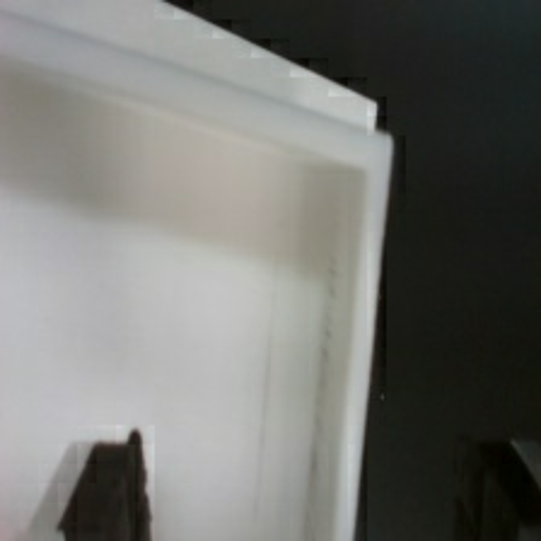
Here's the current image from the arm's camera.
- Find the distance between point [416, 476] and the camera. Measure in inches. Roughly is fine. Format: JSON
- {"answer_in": 8}
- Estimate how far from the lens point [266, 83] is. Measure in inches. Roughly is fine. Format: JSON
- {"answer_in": 6}
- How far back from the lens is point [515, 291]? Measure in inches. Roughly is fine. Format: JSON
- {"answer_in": 8}
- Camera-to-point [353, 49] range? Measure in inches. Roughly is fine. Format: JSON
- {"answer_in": 7}
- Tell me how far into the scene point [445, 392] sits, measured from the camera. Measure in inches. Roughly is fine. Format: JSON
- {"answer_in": 8}
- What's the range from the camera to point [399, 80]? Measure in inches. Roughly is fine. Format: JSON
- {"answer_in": 7}
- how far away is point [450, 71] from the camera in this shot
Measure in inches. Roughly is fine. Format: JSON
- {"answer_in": 8}
